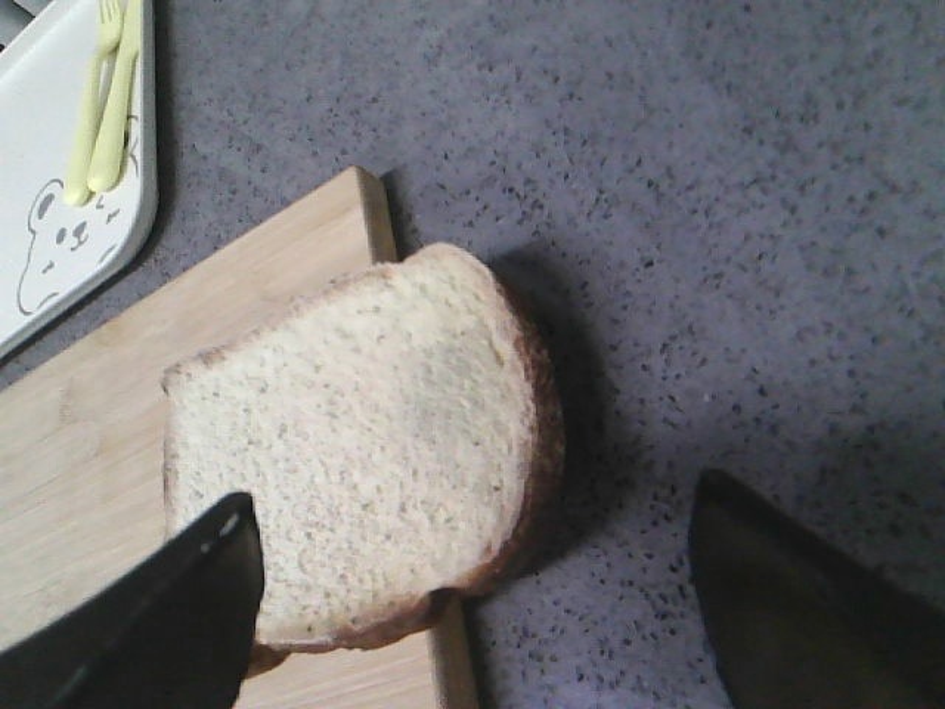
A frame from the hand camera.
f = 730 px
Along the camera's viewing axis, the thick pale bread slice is 202 millimeters out.
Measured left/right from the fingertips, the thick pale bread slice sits 26 millimeters to the left.
